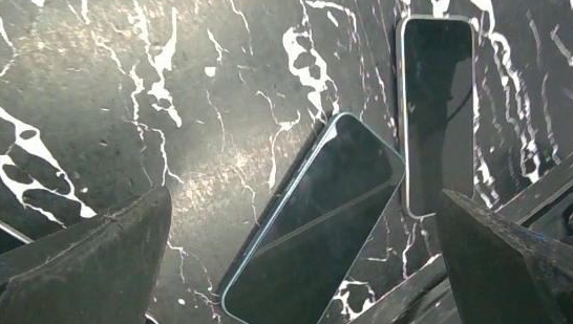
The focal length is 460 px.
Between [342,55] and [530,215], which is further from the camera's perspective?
[530,215]

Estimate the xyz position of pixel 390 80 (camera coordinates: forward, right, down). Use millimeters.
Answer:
(322, 75, -59)

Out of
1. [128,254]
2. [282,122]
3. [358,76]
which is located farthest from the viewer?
[358,76]

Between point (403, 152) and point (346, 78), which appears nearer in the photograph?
point (346, 78)

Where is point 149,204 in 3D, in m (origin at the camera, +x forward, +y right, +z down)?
(0.132, -0.039, 0.012)

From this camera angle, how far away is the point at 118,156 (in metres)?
0.245

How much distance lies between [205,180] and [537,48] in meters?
0.322

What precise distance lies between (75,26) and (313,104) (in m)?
0.143

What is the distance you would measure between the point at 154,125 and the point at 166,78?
2.7 cm

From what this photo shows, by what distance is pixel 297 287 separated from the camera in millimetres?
301

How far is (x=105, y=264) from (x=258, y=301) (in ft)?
0.642

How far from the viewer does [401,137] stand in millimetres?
326

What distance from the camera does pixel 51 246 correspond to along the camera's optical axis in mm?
95

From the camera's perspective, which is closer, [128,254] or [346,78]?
[128,254]

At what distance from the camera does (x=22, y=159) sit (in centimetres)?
22.5

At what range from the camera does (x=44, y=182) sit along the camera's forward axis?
0.230 m

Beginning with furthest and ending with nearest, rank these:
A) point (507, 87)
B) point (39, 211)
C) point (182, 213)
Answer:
point (507, 87)
point (182, 213)
point (39, 211)

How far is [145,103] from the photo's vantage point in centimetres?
24.8

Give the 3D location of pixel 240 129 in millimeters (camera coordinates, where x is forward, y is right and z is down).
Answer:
(274, -27, -20)

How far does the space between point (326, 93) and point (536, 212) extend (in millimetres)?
257

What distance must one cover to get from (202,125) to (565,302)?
0.216m

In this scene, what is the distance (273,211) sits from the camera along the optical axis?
0.289m

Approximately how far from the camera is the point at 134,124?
0.809 feet
